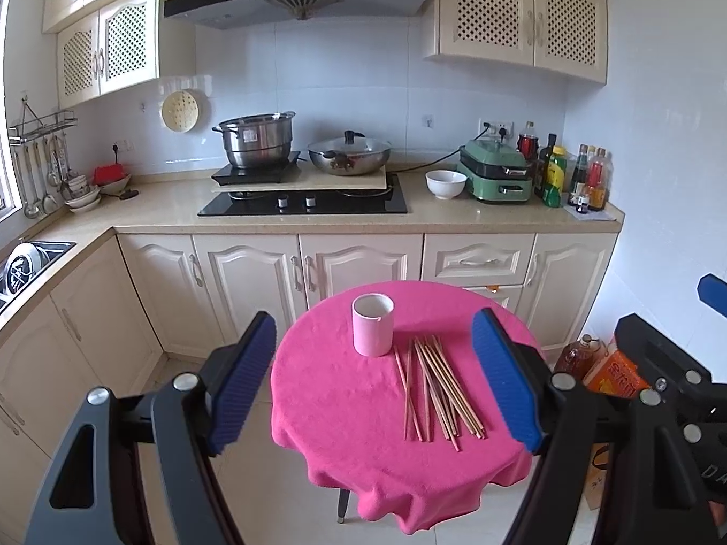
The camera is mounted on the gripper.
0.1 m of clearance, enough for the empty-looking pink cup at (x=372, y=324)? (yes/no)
yes
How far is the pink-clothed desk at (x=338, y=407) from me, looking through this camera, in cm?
Roughly 51.3 cm from the viewpoint.
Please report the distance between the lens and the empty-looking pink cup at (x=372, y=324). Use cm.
58.6 cm.
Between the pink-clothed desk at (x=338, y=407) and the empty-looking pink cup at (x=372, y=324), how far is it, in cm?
Roughly 16.5 cm.
